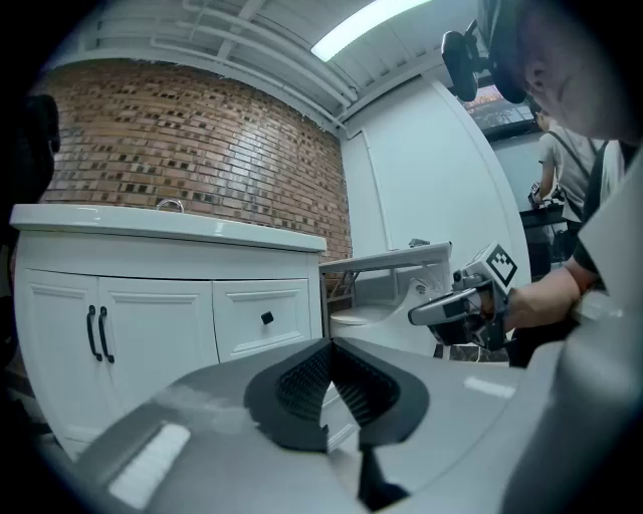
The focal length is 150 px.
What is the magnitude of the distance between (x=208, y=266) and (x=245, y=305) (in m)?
0.138

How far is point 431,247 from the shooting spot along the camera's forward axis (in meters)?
0.518

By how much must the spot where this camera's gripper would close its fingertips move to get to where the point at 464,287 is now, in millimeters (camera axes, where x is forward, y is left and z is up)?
(97, -237, 3)

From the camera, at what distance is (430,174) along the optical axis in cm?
102.2

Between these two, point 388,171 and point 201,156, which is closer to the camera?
point 201,156

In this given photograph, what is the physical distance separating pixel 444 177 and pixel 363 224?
2.713 feet

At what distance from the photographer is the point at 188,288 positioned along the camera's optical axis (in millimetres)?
280

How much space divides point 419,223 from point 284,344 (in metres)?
1.235

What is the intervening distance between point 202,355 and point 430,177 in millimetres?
1671

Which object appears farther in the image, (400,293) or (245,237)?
(400,293)

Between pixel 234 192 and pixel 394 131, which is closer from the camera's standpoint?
pixel 234 192

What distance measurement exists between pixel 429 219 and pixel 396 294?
25.82 inches

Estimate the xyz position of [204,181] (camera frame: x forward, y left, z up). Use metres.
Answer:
(0.685, 0.690, 0.449)

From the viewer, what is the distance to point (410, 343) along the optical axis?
23.14 inches

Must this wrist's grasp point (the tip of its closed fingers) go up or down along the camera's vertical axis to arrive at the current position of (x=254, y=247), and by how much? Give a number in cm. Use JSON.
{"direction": "up", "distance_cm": 8.5}

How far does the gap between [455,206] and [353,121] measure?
1678 mm

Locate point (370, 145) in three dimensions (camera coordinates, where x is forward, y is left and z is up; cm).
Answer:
(140.8, -50.8, 125.9)

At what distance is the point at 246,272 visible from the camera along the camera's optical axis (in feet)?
1.255

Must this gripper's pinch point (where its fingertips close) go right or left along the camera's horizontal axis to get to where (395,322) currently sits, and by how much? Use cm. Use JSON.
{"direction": "right", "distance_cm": 32.4}

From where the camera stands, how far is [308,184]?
1218 mm

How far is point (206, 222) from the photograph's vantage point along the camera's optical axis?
11.82 inches

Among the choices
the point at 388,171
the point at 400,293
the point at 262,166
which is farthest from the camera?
the point at 388,171

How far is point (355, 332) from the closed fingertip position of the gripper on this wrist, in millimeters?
718

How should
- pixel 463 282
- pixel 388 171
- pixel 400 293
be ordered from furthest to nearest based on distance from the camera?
1. pixel 388 171
2. pixel 400 293
3. pixel 463 282

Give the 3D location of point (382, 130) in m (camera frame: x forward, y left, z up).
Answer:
(1.312, -0.639, 1.421)

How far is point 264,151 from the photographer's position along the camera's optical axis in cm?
97.1

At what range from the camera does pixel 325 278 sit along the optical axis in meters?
1.019
